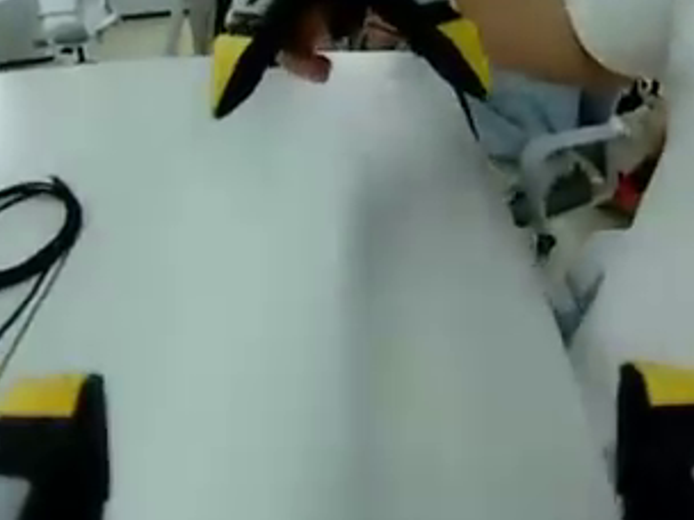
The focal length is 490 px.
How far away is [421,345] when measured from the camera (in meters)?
0.282

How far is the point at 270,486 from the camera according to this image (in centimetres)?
21.4

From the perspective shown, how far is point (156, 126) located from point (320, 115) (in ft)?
0.640

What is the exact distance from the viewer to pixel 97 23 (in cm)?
247.8

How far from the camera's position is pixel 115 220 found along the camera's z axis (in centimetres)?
37.8

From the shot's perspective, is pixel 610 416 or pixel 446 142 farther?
pixel 446 142

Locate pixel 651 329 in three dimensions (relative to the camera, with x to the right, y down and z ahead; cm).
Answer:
(17.6, 5.0, 24.2)

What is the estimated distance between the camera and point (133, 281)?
1.056ft

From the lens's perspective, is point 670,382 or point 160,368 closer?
point 670,382

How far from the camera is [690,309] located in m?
0.220

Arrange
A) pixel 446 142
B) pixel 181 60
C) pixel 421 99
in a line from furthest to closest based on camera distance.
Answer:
1. pixel 181 60
2. pixel 421 99
3. pixel 446 142

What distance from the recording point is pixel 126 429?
9.13 inches

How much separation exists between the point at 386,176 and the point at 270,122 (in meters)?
0.174

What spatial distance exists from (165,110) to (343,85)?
0.239m

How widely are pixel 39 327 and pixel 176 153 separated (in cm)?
24.7

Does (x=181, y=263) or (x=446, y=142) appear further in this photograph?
(x=446, y=142)

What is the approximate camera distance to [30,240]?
350mm

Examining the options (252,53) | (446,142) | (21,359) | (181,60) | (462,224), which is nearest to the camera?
(252,53)

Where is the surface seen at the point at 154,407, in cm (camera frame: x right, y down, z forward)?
(-10.5, 8.6, 24.5)

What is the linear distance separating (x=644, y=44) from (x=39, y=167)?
609 mm

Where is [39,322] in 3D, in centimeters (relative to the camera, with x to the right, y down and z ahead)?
(-20.9, 5.4, 28.4)

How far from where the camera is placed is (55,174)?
17.13 inches

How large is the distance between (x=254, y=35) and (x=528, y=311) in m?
0.235
